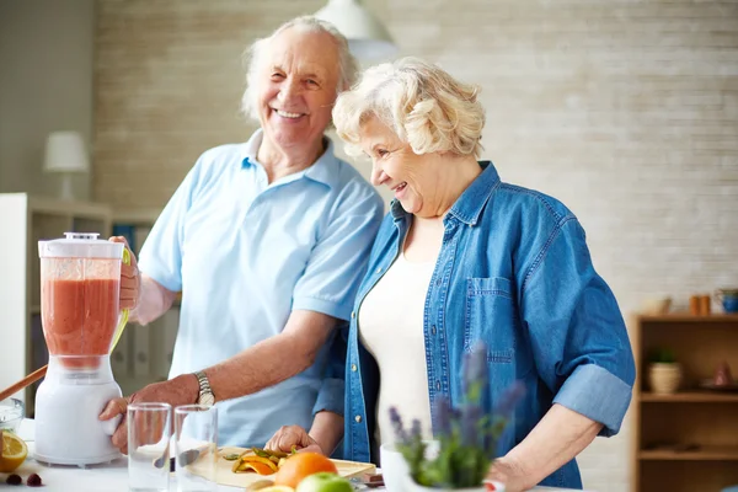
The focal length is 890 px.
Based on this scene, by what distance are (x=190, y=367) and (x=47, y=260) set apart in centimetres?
56

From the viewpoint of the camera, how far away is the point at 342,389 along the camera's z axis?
203 centimetres

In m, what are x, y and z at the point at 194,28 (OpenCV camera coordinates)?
(-1.03, -1.28, 5.28)

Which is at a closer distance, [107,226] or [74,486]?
[74,486]

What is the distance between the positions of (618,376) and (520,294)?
0.73ft

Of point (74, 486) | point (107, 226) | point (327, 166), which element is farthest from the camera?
point (107, 226)

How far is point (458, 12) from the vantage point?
5.22 m

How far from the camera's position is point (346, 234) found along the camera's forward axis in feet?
6.75

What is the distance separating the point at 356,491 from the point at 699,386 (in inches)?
164

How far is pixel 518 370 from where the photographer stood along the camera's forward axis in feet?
5.45

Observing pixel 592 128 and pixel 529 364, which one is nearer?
pixel 529 364

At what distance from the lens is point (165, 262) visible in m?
2.23

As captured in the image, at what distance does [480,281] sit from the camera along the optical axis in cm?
166

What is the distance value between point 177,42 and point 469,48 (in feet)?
5.64

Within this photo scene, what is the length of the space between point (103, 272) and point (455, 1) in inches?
157

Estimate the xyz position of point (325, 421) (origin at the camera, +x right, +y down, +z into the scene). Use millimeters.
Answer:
(-97, 391, 1991)

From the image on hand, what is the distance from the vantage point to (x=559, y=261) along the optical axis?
63.5 inches

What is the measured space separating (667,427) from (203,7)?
11.9 feet

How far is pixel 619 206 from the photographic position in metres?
5.14

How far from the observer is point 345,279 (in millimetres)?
2006

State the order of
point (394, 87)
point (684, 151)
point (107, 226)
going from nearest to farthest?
point (394, 87)
point (107, 226)
point (684, 151)

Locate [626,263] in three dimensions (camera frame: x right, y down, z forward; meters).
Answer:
(1.48, 0.10, 5.14)

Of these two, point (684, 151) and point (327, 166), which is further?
point (684, 151)
